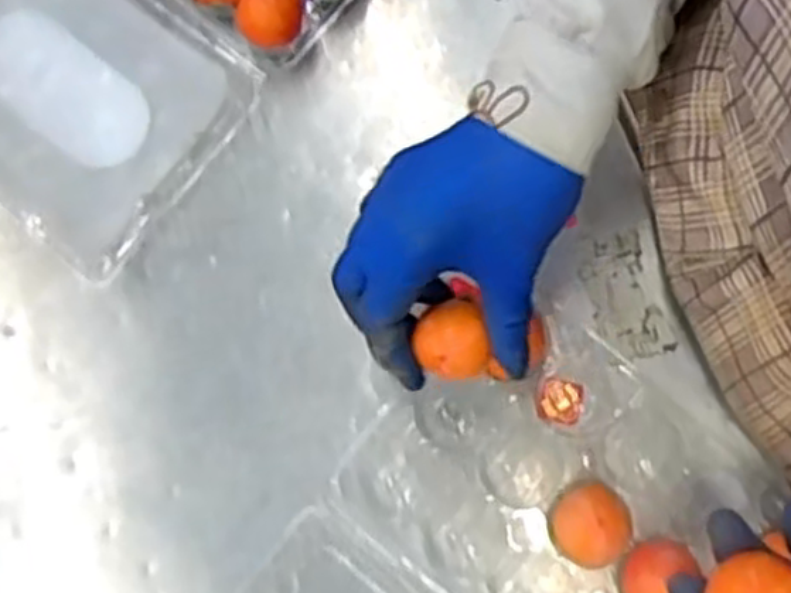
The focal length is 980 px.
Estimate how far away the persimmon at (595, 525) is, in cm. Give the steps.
Edge pixels: (591, 480), (591, 570)
Real size ~ 4.5 cm
Size in pixels = 570 - 480 = 90 px
Distance = focal length * real size / size in pixels = 980 * 4.5 / 90 = 49.0 cm
